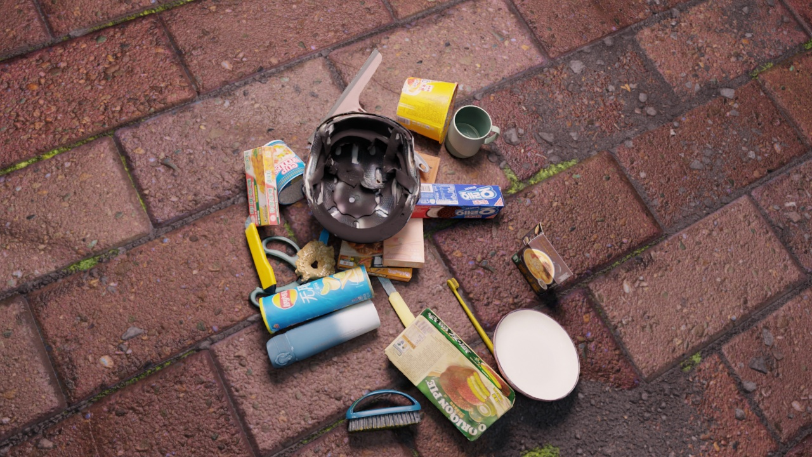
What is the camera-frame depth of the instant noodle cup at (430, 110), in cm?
128.1
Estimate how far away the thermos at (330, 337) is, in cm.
112.4
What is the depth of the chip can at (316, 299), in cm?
111.9
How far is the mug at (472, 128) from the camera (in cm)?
128.5
